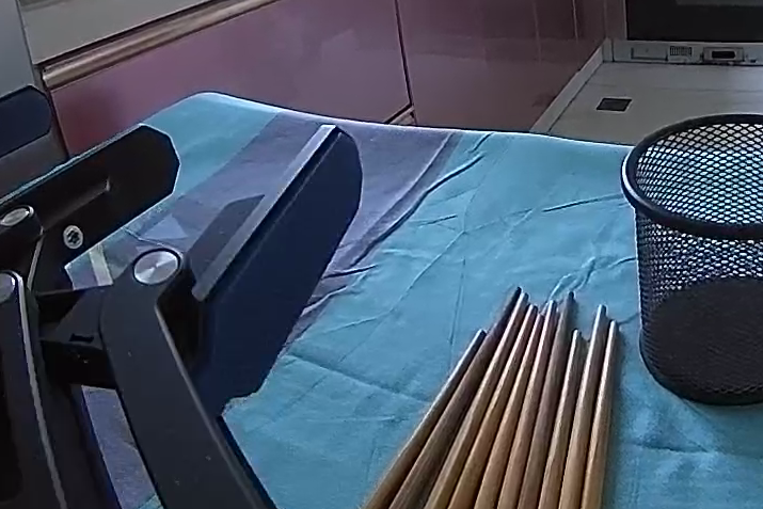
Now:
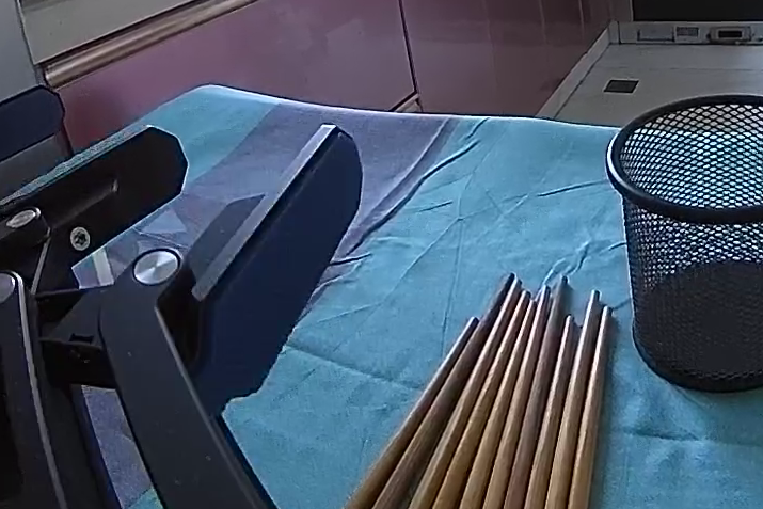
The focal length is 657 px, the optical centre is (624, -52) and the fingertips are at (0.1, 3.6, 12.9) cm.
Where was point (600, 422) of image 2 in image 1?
[609, 434]
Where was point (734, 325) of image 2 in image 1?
[742, 340]
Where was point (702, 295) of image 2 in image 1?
[711, 310]
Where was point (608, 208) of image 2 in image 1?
[615, 224]
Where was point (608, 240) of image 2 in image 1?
[615, 255]
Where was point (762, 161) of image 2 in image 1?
out of view
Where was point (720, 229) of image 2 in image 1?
[733, 245]
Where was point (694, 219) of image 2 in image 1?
[706, 234]
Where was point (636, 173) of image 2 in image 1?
[650, 189]
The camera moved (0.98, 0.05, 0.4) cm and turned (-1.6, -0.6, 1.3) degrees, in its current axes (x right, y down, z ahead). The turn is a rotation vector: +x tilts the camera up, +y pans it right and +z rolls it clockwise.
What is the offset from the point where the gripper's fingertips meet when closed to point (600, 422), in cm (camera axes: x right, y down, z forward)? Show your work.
In image 1: (609, 434)
Lens distortion: too large to triangulate
Depth ~ 20.1 cm
Right of the camera ~ -0.9 cm
Down from the camera ~ 18.0 cm
Offset = (right, down, depth) - fingertips = (-0.9, 18.0, 20.1) - (0.1, 3.6, 12.9) = (-1.0, 14.4, 7.2) cm
Between the fingers? no
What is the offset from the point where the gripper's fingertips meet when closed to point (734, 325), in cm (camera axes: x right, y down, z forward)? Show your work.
In image 1: (742, 340)
Lens distortion: too large to triangulate
Depth ~ 20.7 cm
Right of the camera ~ 4.0 cm
Down from the camera ~ 13.7 cm
Offset = (right, down, depth) - fingertips = (4.0, 13.7, 20.7) - (0.1, 3.6, 12.9) = (3.9, 10.1, 7.8) cm
Between the fingers? no
